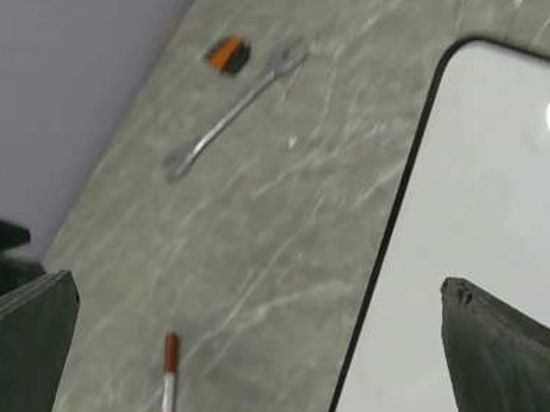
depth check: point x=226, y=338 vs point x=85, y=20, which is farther Point x=85, y=20
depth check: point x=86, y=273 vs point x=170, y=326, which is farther Point x=86, y=273
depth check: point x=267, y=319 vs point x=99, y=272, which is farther Point x=99, y=272
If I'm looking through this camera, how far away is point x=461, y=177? Approximately 33.4 cm
